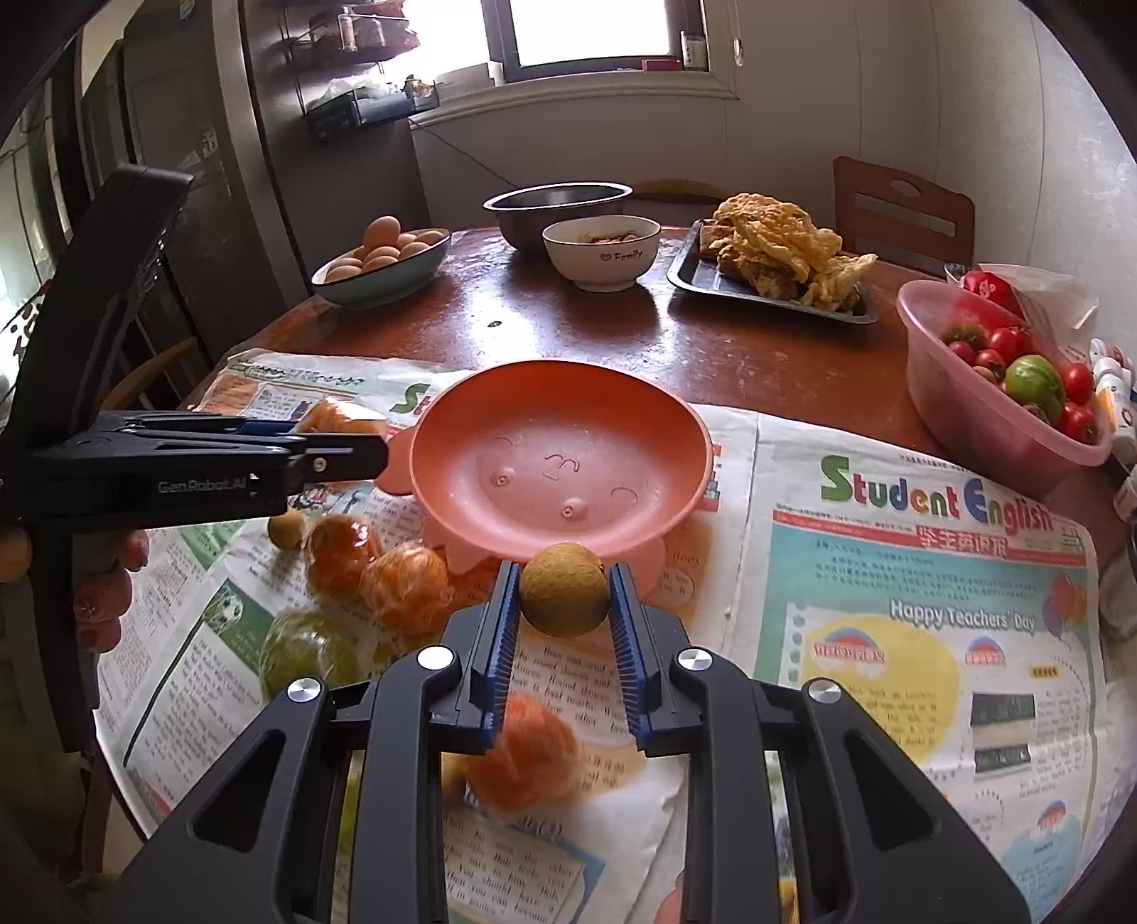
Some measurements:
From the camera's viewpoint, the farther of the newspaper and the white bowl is the white bowl.
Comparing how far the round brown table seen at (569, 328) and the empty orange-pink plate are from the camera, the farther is the round brown table.
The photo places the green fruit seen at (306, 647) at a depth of 134 mm.
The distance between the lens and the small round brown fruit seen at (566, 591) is 107 mm.
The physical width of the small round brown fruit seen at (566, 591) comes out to 23 mm.
